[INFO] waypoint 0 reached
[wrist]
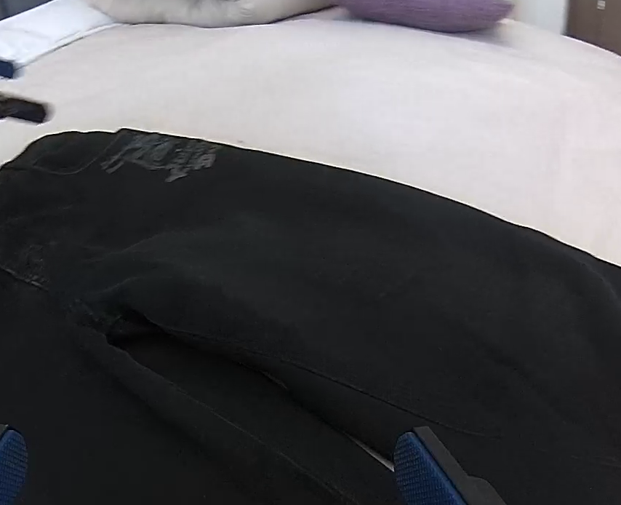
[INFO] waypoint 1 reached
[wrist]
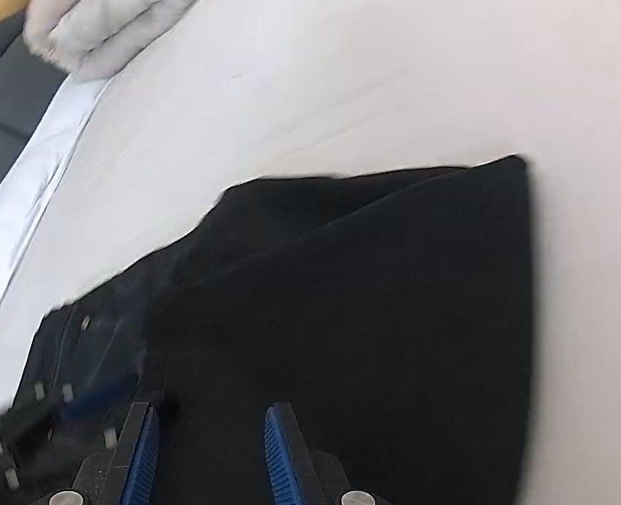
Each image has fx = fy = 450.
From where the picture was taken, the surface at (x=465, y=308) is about 0.192 m away.
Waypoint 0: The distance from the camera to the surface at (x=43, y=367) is 0.175 m.
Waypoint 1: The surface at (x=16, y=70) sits 1.553 m from the camera.
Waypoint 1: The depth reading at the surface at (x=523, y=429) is 0.161 m.
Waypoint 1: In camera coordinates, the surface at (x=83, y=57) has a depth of 1.147 m.
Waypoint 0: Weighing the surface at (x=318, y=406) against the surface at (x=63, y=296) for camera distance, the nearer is the surface at (x=318, y=406).
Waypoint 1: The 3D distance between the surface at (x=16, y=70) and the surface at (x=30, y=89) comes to 0.127 m.
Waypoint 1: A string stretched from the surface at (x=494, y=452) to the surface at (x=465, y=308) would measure 0.064 m.
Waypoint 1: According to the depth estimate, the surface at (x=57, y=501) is 0.062 m from the camera.
